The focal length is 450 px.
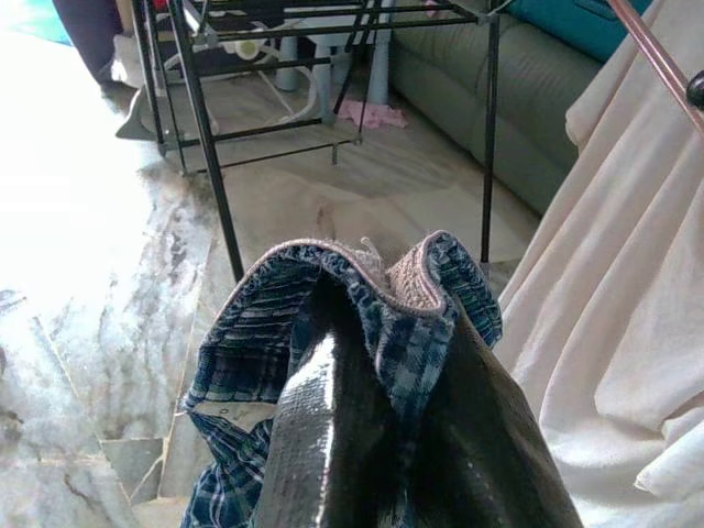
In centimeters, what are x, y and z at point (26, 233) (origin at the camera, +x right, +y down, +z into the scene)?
(-73.7, -6.6, 99.8)

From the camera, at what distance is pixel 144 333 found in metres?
0.858

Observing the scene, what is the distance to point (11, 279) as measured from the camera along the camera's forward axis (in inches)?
35.74

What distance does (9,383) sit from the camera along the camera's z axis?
0.763 metres

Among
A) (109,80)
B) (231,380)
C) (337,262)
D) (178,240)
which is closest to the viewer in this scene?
(337,262)

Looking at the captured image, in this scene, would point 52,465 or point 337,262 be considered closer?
point 337,262

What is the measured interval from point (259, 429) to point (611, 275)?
454 millimetres

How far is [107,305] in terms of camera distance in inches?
35.10

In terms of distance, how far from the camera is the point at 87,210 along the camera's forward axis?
1.068 meters

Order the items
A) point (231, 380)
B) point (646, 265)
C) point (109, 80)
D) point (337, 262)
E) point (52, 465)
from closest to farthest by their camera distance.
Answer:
1. point (337, 262)
2. point (231, 380)
3. point (646, 265)
4. point (52, 465)
5. point (109, 80)

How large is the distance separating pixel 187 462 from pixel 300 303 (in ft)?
2.445

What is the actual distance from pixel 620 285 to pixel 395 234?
2.300 ft

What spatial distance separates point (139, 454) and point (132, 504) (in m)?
0.074

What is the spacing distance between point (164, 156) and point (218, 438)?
1.287 metres

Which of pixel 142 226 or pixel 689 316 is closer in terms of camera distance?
pixel 689 316

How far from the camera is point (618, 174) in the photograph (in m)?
0.395

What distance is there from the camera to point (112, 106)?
54.94 inches

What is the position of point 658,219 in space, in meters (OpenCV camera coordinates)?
(0.281, -0.040, 0.411)

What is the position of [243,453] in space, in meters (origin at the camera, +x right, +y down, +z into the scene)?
(-0.028, 0.047, 0.110)

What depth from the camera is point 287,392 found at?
2.46 inches

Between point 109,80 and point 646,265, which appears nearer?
point 646,265

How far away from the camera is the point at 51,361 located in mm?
799

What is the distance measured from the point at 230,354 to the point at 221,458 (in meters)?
0.031
